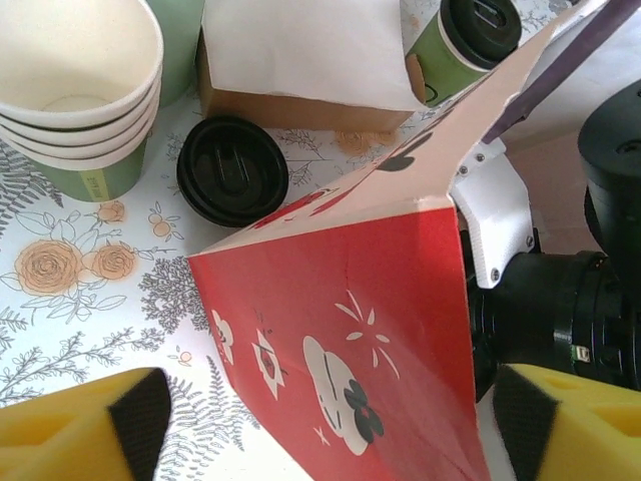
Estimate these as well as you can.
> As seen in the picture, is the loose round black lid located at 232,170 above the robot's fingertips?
Yes.
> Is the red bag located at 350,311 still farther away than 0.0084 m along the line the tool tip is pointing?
Yes.
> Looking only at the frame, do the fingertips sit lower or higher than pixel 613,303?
Lower.
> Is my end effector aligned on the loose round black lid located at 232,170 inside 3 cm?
No.
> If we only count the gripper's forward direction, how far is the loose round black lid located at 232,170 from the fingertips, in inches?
Approximately 9.8 in.
